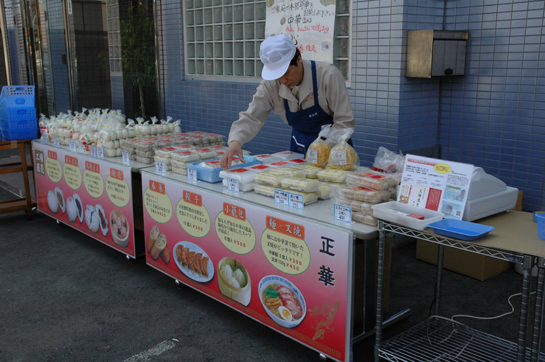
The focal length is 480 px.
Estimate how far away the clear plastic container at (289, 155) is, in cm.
390.8
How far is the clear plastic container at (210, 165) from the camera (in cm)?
366.8
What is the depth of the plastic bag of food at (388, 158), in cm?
309.4
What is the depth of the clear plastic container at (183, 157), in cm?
391.0
